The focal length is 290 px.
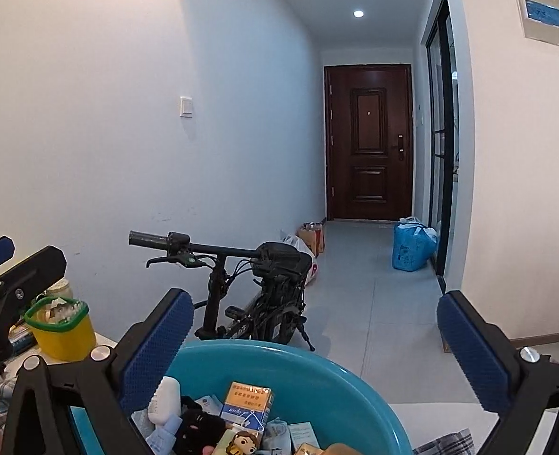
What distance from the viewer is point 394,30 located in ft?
8.479

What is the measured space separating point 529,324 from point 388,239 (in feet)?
7.003

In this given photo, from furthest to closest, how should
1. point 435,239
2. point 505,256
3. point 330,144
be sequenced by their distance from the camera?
point 330,144, point 435,239, point 505,256

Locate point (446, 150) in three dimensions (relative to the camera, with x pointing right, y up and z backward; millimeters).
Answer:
(1282, 589, -1927)

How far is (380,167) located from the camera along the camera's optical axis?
3.674m

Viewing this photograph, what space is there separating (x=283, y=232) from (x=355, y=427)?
2271 millimetres

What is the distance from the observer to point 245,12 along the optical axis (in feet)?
4.868

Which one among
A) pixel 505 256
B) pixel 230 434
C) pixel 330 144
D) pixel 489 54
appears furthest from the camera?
pixel 330 144

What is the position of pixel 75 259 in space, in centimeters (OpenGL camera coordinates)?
(-63.9, -11.0, -73.9)

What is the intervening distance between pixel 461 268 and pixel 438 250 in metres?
1.064

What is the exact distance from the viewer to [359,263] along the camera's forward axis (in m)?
2.607

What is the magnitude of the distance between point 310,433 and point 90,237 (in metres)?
0.851

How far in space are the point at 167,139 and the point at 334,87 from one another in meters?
3.160

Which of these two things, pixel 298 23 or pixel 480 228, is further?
pixel 298 23

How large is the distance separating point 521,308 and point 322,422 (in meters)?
1.469

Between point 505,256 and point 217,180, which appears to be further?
point 217,180

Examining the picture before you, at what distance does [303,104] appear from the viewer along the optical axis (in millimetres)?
2809

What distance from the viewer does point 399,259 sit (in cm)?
239.1

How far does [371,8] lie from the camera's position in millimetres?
2114

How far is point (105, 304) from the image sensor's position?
33.43 inches

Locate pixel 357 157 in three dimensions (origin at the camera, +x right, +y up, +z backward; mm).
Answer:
(1046, 946, -3753)

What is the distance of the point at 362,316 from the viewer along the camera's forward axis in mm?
1786

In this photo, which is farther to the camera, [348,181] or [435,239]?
[348,181]
